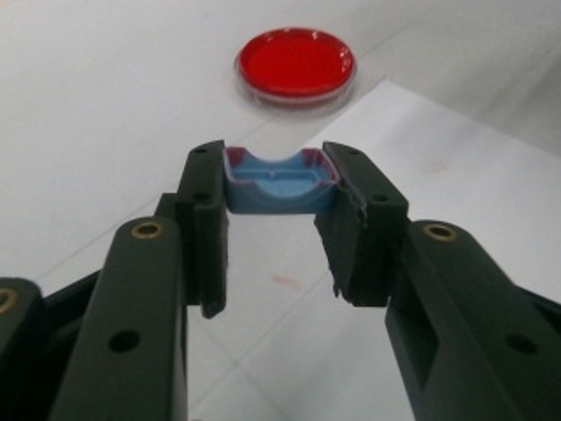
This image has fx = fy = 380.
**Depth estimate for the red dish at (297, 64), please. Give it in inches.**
10.0 inches.

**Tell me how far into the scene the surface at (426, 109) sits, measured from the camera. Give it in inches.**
9.7 inches.

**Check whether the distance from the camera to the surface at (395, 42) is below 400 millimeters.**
Yes.

